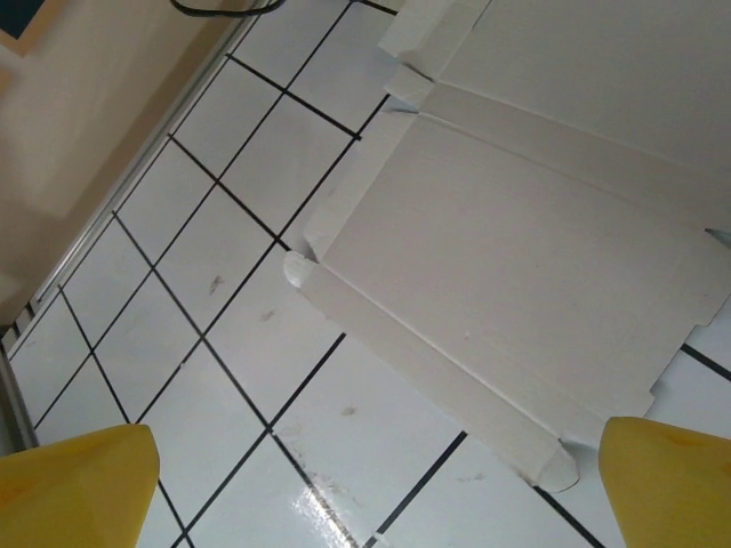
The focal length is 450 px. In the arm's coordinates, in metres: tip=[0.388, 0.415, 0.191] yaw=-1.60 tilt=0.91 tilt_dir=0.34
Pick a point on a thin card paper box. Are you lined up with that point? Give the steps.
Thin card paper box: at (529, 276)
Going straight down, the gripper lands at: (513, 447)
Error right in the picture: about 0.021 m
Error up in the picture: about 0.093 m
Picture right, in the arm's axes = (cos(yaw), sin(yaw)) = (cos(-1.60), sin(-1.60)) = (-0.029, -1.000)
Picture up, in the arm's axes = (-sin(yaw), cos(yaw)) = (1.000, -0.029)
Move = error right * picture right + error up * picture up = 0.021 * (-0.029, -1.000) + 0.093 * (1.000, -0.029) = (0.092, -0.024) m
Target = tip + move = (0.388, 0.415) + (0.092, -0.024) = (0.480, 0.391) m
Distance to move = sqrt(0.092^2 + (-0.024)^2) = 0.095 m
Lined up (within 0.02 m)? 0.095 >= 0.02, so no
